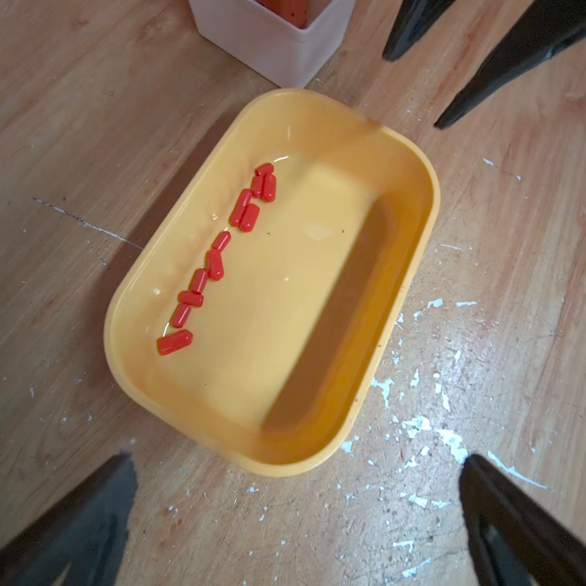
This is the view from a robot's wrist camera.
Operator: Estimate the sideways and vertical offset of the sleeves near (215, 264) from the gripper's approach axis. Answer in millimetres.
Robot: Left by 64mm / down by 23mm
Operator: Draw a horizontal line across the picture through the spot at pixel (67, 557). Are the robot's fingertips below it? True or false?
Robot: False
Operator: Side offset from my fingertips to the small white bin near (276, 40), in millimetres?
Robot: Left by 13mm
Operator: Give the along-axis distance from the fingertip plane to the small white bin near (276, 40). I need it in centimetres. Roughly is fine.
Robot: 29cm
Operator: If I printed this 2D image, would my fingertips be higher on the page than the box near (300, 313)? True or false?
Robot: False
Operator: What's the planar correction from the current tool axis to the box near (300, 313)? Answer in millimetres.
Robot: Right by 8mm / down by 57mm
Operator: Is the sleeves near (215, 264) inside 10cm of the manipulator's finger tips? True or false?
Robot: False
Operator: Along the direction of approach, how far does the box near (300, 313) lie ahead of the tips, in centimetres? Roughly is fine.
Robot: 17cm
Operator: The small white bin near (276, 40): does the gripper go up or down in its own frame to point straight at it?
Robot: Up
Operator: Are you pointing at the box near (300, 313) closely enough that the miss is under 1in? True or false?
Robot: False
